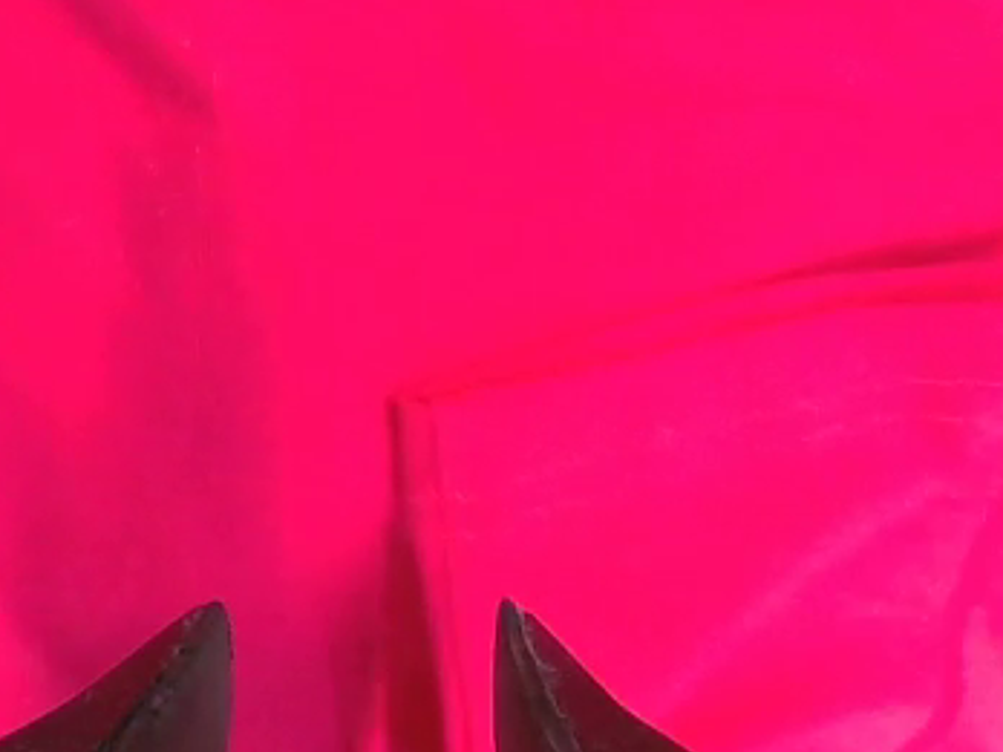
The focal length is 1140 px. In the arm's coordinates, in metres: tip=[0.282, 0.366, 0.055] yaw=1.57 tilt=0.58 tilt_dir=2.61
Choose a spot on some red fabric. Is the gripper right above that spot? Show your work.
Red fabric: at (704, 237)
Spot straight below the gripper: (298, 532)
Error right in the picture: about 0.066 m
Error up in the picture: about 0.043 m
Picture right, in the arm's axes = (cos(yaw), sin(yaw)) = (cos(1.57), sin(1.57)) = (0.001, 1.000)
Picture up, in the arm's axes = (-sin(yaw), cos(yaw)) = (-1.000, 0.001)
Move = error right * picture right + error up * picture up = 0.066 * (0.001, 1.000) + 0.043 * (-1.000, 0.001) = (-0.043, 0.066) m
New position = tip + move = (0.282, 0.366) + (-0.043, 0.066) = (0.239, 0.432) m
Distance to move = sqrt((-0.043)^2 + 0.066^2) = 0.079 m
Lined up (within 0.02 m)? 0.079 >= 0.02, so no
